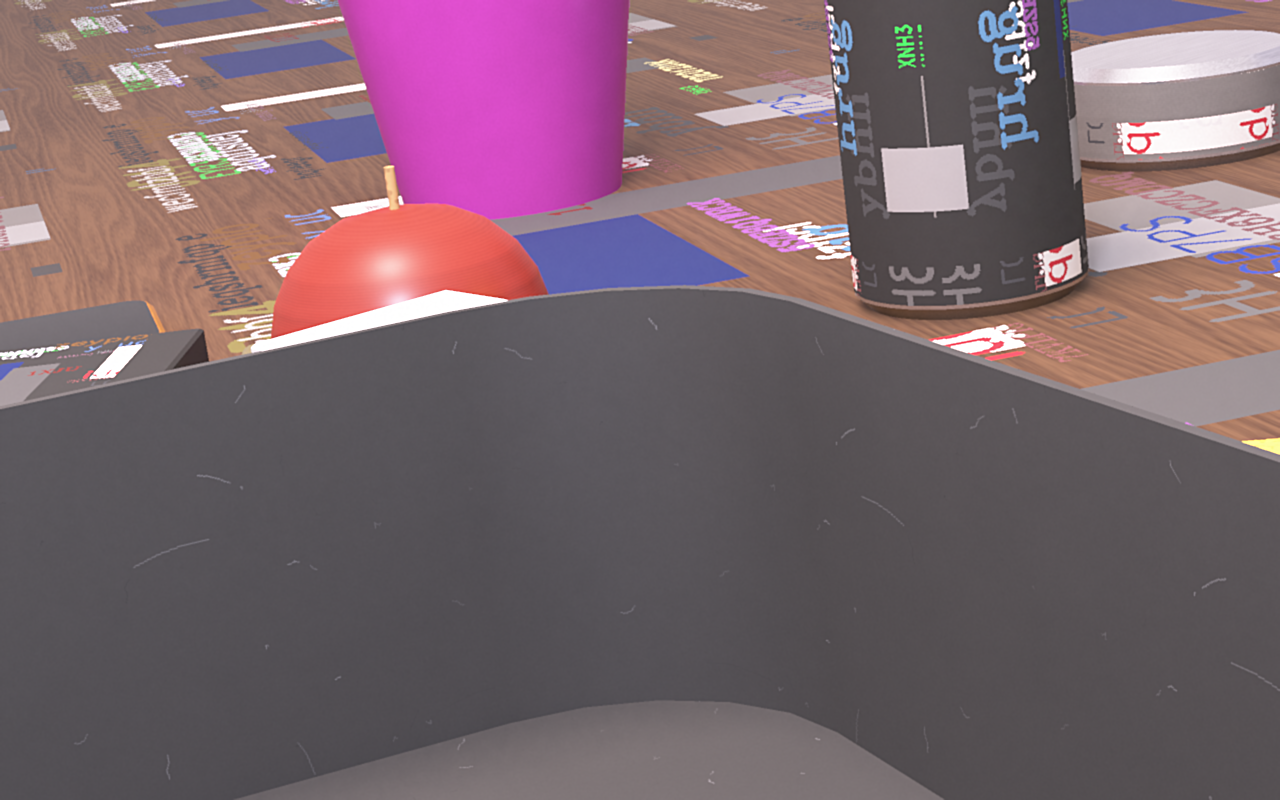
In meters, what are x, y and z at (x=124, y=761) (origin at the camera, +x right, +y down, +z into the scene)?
(-0.085, 0.060, 0.437)

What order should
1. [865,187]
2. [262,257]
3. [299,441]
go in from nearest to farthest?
1. [299,441]
2. [865,187]
3. [262,257]

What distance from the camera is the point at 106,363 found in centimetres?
62.6

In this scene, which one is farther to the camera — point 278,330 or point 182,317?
point 182,317

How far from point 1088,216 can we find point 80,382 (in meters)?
0.36

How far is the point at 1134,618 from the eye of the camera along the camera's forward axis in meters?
0.35

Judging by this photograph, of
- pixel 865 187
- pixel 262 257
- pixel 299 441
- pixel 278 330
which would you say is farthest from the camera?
pixel 262 257

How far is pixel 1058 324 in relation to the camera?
705 millimetres

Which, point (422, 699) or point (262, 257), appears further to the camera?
point (262, 257)

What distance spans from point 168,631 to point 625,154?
64.2cm

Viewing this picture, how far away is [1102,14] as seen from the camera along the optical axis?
4.231 feet

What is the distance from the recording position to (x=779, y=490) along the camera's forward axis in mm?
440

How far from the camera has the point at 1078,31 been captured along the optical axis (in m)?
1.24

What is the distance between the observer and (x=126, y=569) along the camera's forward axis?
43.1 cm

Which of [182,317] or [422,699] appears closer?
[422,699]

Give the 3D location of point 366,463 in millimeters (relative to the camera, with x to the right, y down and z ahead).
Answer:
(-46, 11, 445)

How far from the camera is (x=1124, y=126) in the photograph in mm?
889

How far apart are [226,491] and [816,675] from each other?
103 millimetres

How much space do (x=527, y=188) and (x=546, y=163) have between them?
0.037ft

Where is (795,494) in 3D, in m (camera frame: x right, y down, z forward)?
(0.026, 0.016, 0.436)

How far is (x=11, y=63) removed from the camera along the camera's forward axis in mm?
1702

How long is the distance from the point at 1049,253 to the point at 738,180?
0.871 ft

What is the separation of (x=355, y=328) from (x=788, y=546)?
0.526 feet
